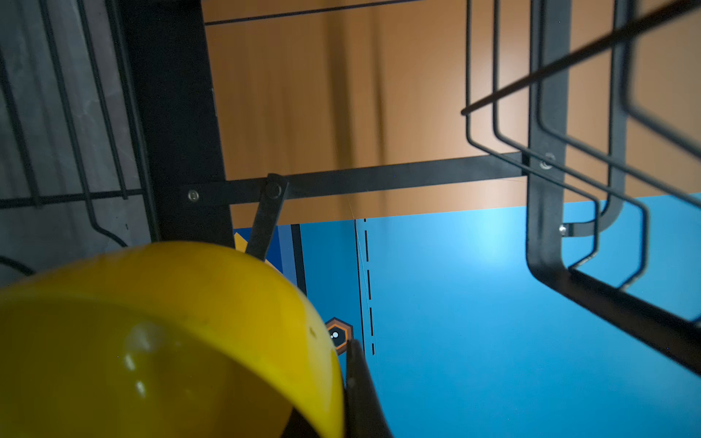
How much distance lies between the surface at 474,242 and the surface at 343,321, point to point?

About 0.180 metres apart.

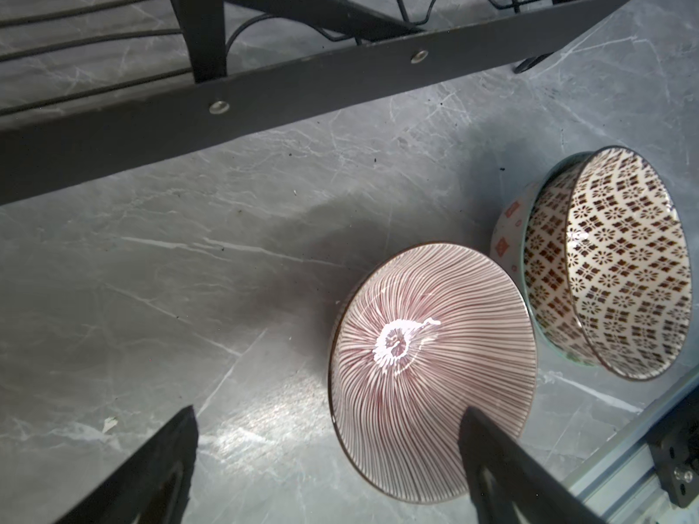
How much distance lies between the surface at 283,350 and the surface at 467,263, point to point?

About 0.114 metres apart.

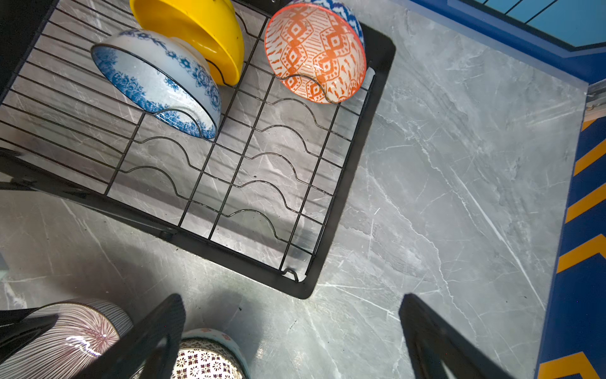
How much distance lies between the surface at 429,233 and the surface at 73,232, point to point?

About 0.463 metres apart.

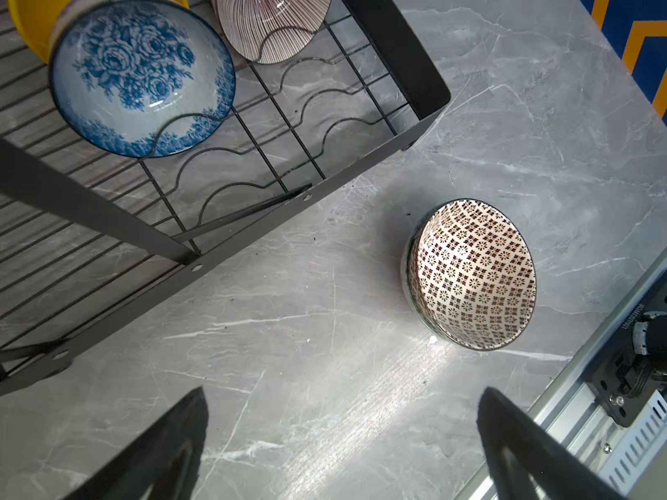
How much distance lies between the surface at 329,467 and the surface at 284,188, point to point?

About 0.248 metres apart.

